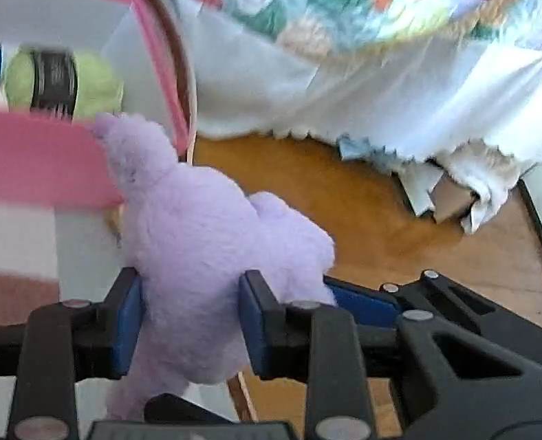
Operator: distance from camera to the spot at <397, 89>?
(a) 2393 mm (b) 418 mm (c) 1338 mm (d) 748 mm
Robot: (d) 748 mm
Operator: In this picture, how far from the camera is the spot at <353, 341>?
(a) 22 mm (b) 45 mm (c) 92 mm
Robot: (c) 92 mm
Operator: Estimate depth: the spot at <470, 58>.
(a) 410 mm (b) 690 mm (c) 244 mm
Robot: (b) 690 mm
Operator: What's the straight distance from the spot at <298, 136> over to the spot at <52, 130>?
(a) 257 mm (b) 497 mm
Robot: (b) 497 mm
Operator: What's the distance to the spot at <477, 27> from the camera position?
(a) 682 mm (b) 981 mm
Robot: (a) 682 mm
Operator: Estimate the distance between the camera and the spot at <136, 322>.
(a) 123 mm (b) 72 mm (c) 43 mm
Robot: (a) 123 mm
